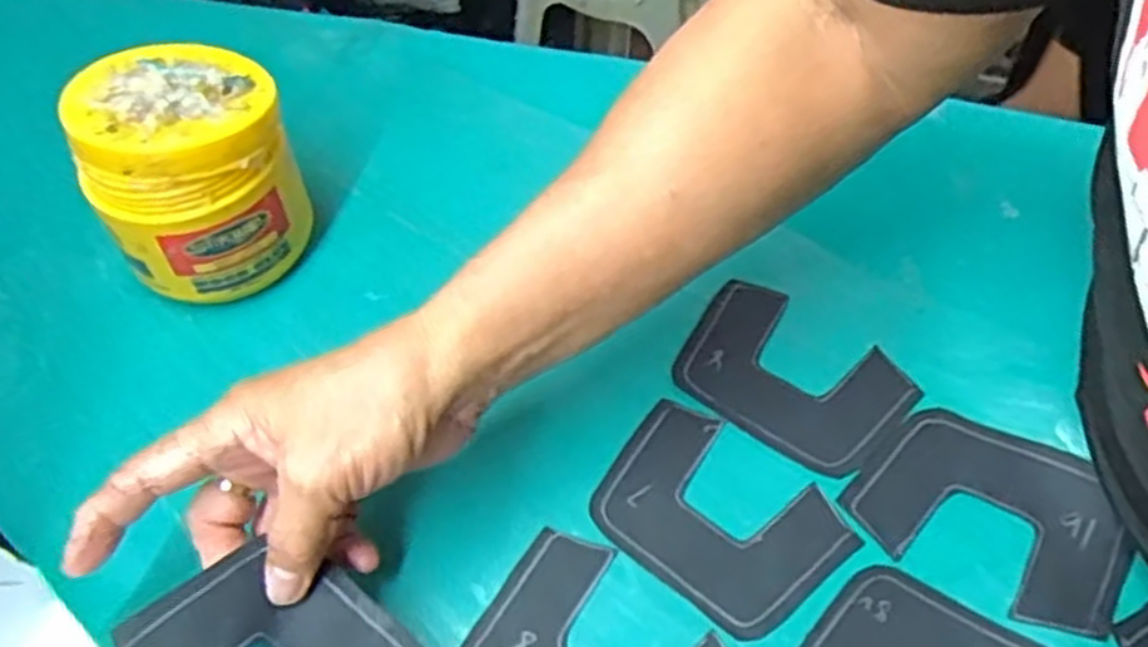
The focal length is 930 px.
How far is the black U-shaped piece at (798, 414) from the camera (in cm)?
44.0
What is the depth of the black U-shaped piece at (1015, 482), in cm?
39.3
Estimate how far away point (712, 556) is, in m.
0.395
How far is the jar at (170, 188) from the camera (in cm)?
45.7
